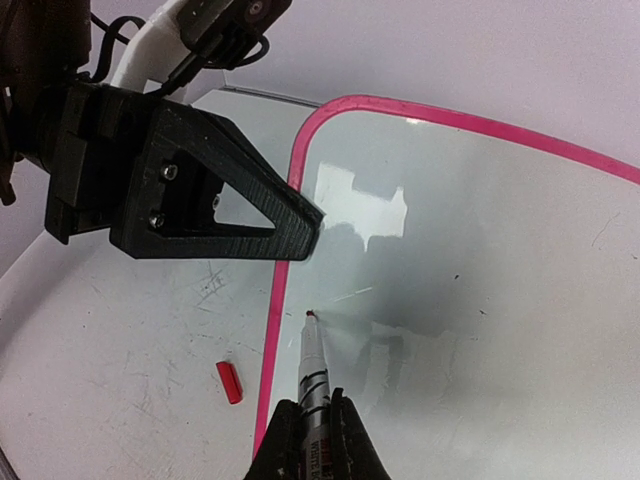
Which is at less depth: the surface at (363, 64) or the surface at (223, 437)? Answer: the surface at (223, 437)
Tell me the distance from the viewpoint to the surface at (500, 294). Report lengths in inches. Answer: approximately 4.4 in
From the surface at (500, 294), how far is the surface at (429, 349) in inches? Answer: approximately 1.4 in
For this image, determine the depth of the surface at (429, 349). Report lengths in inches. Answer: approximately 4.9 in
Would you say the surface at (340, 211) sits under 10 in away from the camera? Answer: yes
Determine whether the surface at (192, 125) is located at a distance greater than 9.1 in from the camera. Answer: no
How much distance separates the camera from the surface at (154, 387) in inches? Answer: approximately 11.6 in
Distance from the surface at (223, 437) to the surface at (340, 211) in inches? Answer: approximately 9.7 in
